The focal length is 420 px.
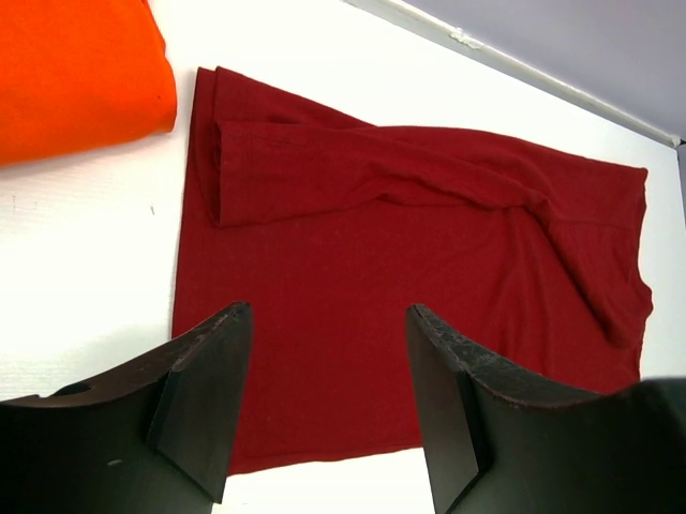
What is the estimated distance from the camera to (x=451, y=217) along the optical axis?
44.2 centimetres

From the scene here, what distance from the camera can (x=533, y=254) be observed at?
0.492m

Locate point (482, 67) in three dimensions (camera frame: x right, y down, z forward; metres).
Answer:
(0.166, -0.237, 0.506)

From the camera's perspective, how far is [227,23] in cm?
35.4

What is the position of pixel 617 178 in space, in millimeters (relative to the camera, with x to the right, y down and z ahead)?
(383, -120, 585)

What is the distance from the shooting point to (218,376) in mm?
109

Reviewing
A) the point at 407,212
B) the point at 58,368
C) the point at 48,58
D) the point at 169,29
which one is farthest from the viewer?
the point at 407,212

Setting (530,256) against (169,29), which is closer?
(169,29)

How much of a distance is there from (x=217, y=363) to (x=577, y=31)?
59.2 centimetres

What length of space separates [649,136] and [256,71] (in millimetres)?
676

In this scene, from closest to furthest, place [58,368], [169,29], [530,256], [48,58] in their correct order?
[48,58] < [58,368] < [169,29] < [530,256]

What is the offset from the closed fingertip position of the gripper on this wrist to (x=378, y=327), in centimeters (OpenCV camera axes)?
(3.6, 4.2, 23.5)

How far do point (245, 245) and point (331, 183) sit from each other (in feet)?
0.306

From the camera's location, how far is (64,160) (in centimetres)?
28.2

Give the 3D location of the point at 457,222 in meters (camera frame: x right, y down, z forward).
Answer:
(0.118, -0.043, 0.446)

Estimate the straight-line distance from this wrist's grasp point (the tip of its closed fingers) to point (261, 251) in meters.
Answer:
0.201

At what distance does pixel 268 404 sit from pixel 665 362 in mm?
604

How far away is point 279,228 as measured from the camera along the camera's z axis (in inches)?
13.74

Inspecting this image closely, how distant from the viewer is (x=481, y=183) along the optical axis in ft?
1.477

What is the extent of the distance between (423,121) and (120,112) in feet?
0.966

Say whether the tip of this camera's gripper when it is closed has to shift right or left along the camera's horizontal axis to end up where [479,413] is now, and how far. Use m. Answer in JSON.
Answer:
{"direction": "right", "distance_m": 0.028}

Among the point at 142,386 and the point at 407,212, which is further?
the point at 407,212

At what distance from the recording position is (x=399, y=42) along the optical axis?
0.446 m

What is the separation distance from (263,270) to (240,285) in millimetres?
22

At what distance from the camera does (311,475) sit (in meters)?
0.334

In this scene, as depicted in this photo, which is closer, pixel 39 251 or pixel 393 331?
pixel 39 251

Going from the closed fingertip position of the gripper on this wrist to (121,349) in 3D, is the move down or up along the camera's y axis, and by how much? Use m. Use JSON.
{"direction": "down", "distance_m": 0.043}
